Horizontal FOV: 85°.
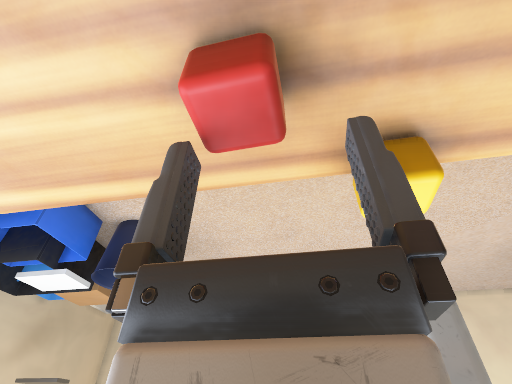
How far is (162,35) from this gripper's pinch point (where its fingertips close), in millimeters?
71

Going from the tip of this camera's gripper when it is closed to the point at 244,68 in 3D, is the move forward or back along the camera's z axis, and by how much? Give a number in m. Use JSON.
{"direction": "back", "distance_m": 0.020}

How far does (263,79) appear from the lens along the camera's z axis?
0.11m

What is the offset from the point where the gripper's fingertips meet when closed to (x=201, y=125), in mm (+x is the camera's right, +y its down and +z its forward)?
(-30, -8, -2)

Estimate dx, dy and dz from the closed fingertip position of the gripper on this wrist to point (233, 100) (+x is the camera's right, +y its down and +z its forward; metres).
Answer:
(-0.015, -0.016, -0.012)

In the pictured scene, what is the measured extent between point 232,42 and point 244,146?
0.05m

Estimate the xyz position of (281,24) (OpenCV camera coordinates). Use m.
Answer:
(0.012, -0.076, 0.127)

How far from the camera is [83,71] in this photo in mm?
144

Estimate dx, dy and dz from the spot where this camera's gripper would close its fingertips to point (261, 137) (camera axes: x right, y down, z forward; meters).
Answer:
(-0.003, -0.003, 0.003)

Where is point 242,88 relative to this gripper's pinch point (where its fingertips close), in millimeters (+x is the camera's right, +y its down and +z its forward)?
(-11, -19, -16)

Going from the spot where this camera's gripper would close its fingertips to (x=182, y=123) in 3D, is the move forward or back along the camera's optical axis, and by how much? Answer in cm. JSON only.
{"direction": "forward", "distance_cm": 4.1}

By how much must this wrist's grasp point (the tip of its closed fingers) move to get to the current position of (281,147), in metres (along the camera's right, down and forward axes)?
(0.011, -0.007, 0.055)

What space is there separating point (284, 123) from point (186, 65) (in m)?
0.05

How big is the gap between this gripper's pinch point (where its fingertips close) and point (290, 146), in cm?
5.7

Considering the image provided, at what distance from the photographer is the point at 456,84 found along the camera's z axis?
0.15 meters

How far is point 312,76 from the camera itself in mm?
145

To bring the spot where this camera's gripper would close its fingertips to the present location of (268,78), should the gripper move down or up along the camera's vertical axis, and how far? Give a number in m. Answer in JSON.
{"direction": "up", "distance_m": 0.022}

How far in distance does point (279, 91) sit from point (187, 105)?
0.04 metres

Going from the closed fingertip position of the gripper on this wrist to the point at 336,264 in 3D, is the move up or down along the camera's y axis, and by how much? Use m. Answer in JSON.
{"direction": "down", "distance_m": 0.040}

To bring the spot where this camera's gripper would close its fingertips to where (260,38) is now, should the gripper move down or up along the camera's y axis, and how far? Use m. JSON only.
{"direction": "up", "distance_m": 0.044}
